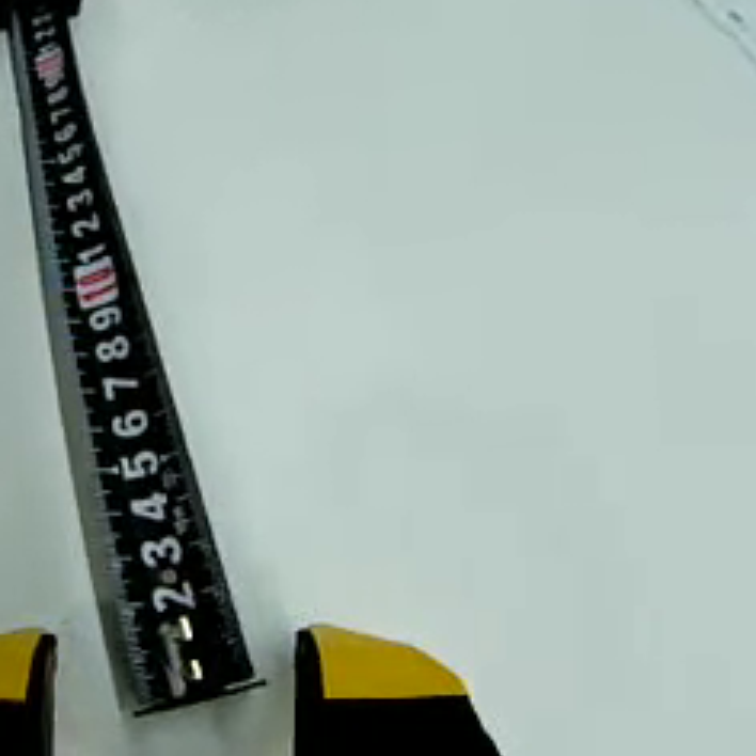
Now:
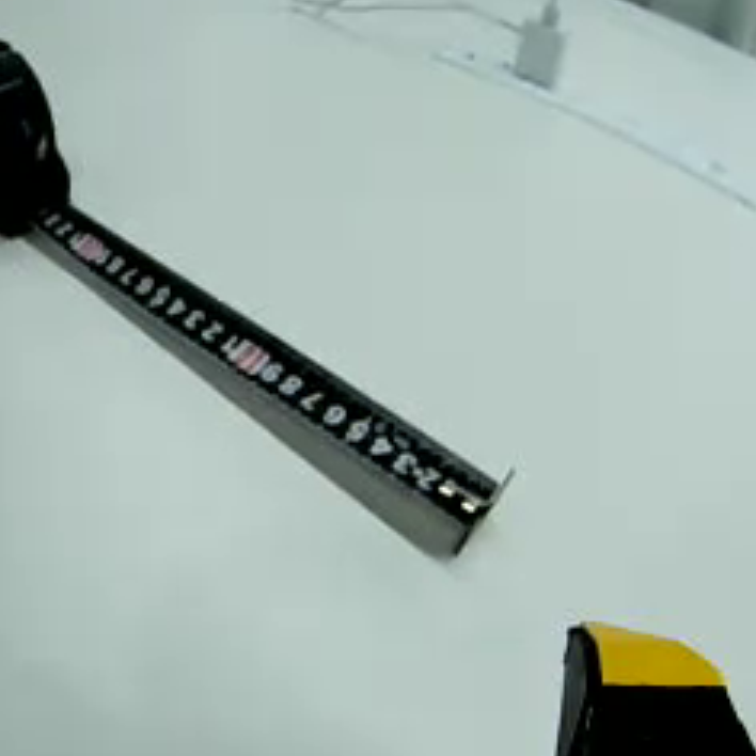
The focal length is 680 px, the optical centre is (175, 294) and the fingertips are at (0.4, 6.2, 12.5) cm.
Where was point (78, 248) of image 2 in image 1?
[40, 60]
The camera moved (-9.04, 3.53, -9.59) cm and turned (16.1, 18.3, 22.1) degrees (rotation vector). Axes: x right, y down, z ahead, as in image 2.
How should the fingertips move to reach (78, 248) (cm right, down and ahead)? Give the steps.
In image 1: (40, 60)
Lens distortion: noticeable, but triangulation still works here
With the camera's turn undone = (40, 60) rotated by (-16.1, -18.3, -22.1) degrees = (-246, 356)
Parallax in x = -246 - 78 = -324 px
Pixels from centre = -246 - 175 = -421 px
Depth = (focal length · move right - pixels from centre · move ahead) / parallax = (680 · (-9.04) - (-421) · (-9.59)) / (-324) = (-6147.2 - 4037.39) / (-324) = -10184.59 / (-324) = 31.4 cm
Right of the camera = (x - centre x) · depth / focal length = (78 - 175) · 31.4 / 680 = -4.5 cm
Down from the camera = (y - centre y) · depth / focal length = (248 - 294) · 31.4 / 680 = -2.1 cm
Offset = (right, down, depth) - fingertips = (-4.5, -2.1, 31.4) - (0.4, 6.2, 12.5) = (-4.9, -8.3, 18.9) cm
Between the fingers? no
